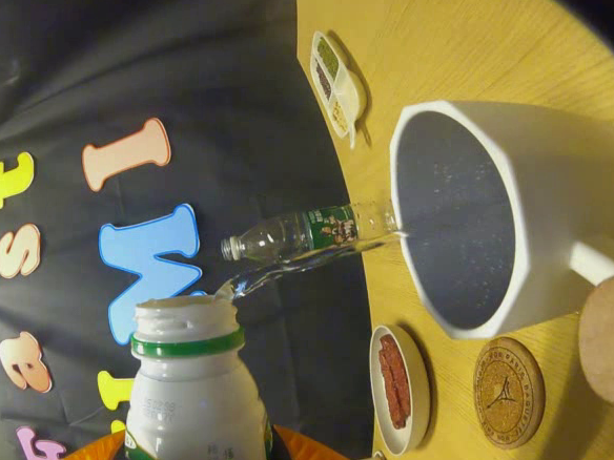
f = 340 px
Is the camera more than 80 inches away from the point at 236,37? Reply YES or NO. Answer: NO
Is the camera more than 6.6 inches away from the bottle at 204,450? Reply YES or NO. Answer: NO
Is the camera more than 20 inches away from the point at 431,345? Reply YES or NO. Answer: NO
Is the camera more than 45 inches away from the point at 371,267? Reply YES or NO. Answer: NO
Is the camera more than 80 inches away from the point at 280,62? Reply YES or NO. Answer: NO
